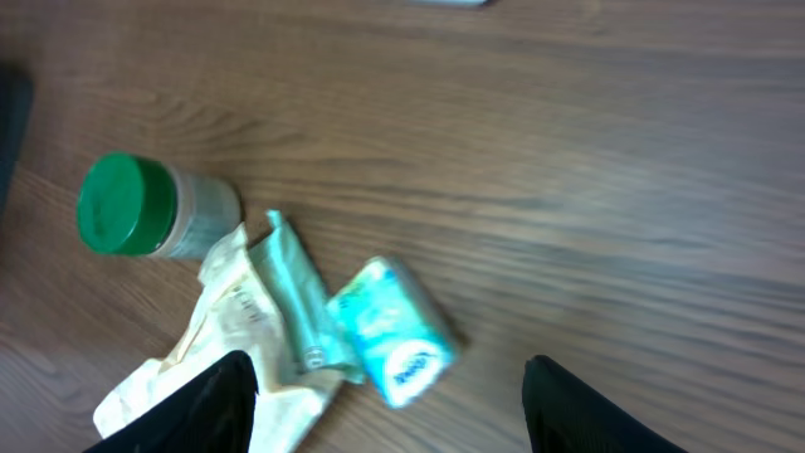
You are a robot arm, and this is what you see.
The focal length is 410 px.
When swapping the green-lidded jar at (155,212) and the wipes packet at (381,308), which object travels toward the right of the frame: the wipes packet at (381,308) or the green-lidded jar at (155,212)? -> the green-lidded jar
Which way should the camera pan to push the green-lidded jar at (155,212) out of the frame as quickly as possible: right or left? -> right
